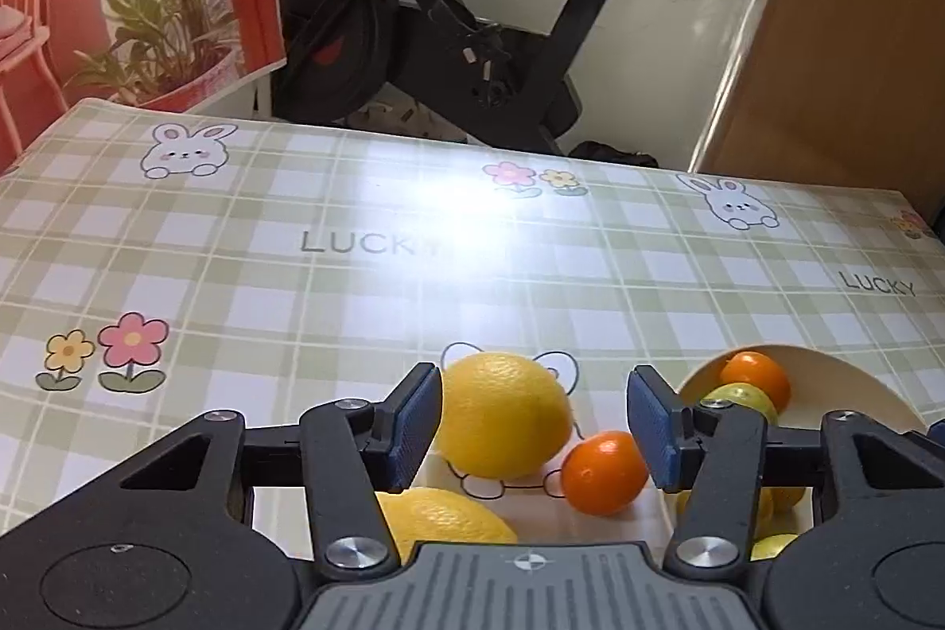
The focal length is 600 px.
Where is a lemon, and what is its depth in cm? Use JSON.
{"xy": [505, 412], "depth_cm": 22.8}
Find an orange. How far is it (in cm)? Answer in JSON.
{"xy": [603, 472], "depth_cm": 23.6}
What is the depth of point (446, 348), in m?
0.311
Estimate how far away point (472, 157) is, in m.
0.472
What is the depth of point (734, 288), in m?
0.404
